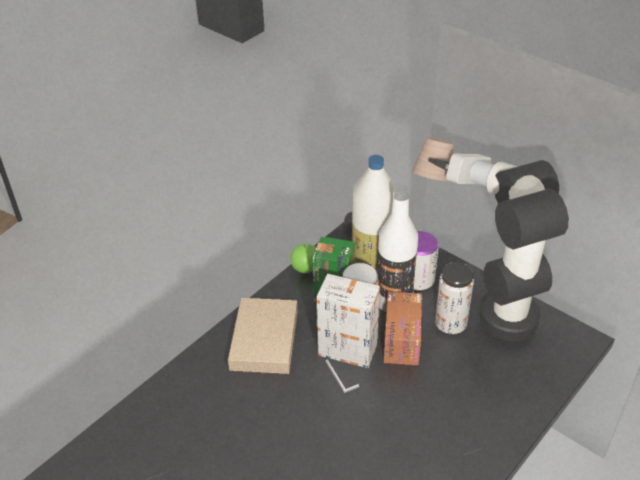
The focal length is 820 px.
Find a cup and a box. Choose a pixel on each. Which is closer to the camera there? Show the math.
Cup: at (433, 152), depth ≈ 175.6 cm
Box: at (347, 320), depth ≈ 151.8 cm
Comparison: 151.8 < 175.6
Closer to the camera: box
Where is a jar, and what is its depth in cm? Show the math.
Location: (454, 297)
Edge pixels: (438, 295), (470, 300)
Apparent span = √((470 - 438)² + (300 - 295)²) = 32 px
Actual span ≈ 6.3 cm
Depth = focal length · actual span / apparent span = 820 · 6.3 / 32 = 161.4 cm
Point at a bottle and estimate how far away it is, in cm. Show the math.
Location: (371, 210)
Edge pixels: (353, 210), (390, 214)
Apparent span = √((390 - 353)² + (214 - 210)²) = 37 px
Actual span ≈ 7.5 cm
Depth = focal length · actual span / apparent span = 820 · 7.5 / 37 = 166.2 cm
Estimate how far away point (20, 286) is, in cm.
286.1
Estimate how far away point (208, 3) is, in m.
4.088
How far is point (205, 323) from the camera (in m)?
2.719
